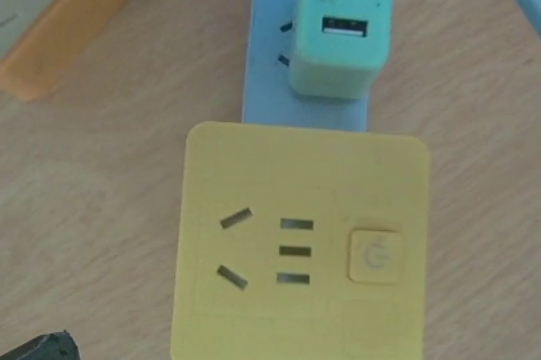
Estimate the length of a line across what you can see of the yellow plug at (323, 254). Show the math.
Real size ≈ 5.8 cm
Edges: (179, 247), (426, 260)
Size in the image = √((426 - 179)² + (260 - 247)²) = 247 px
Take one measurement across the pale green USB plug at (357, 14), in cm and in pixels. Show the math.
Real size ≈ 2.5 cm
Edges: (298, 8), (390, 18)
Size in the image = √((390 - 298)² + (18 - 8)²) = 93 px
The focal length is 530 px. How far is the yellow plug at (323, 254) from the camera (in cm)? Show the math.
Depth = focal length × real size / size in the image = 530 × 5.8 / 247 = 12.4 cm
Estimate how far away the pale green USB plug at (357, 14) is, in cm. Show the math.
Depth = focal length × real size / size in the image = 530 × 2.5 / 93 = 14.2 cm
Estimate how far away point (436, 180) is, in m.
0.214
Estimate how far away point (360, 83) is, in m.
0.153
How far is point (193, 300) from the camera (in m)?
0.120
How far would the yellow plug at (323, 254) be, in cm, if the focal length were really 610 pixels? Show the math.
Depth = focal length × real size / size in the image = 610 × 5.8 / 247 = 14.3 cm
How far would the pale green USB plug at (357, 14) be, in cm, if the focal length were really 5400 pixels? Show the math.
Depth = focal length × real size / size in the image = 5400 × 2.5 / 93 = 145.2 cm
